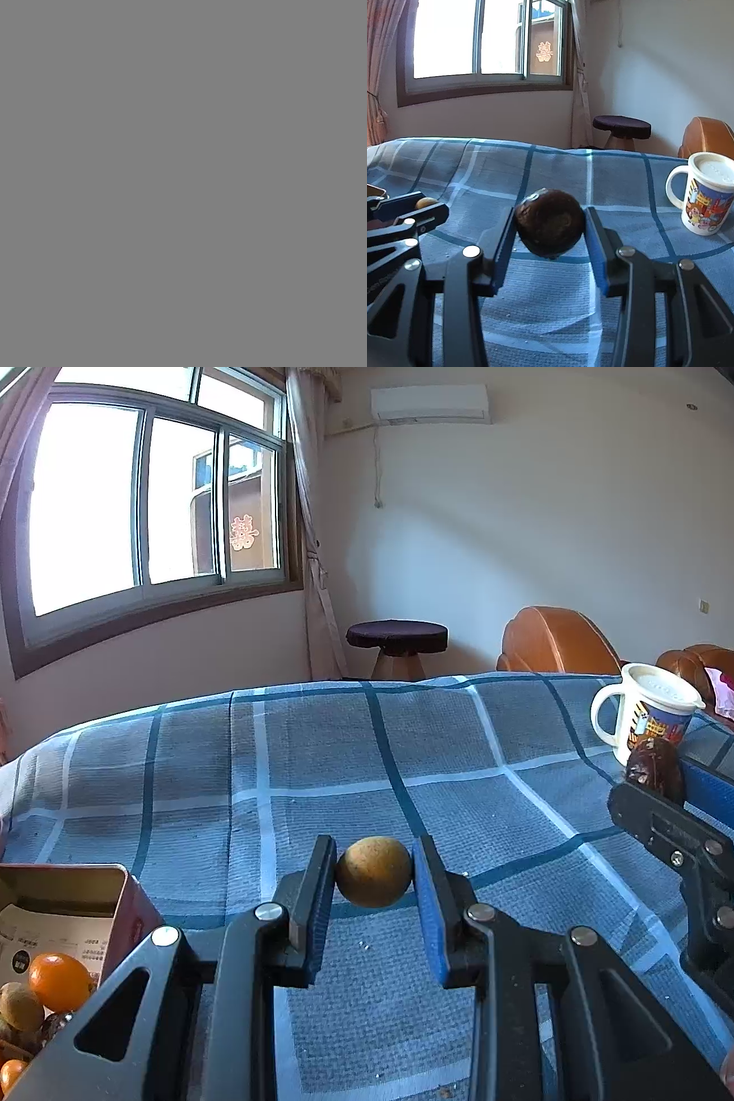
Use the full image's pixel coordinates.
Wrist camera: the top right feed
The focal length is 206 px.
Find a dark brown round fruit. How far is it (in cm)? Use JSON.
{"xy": [550, 228], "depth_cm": 10.6}
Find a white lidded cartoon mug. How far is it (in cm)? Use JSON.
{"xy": [708, 194], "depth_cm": 19.8}
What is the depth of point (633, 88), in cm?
219.0
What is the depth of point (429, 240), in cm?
21.4
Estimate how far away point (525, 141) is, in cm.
192.3
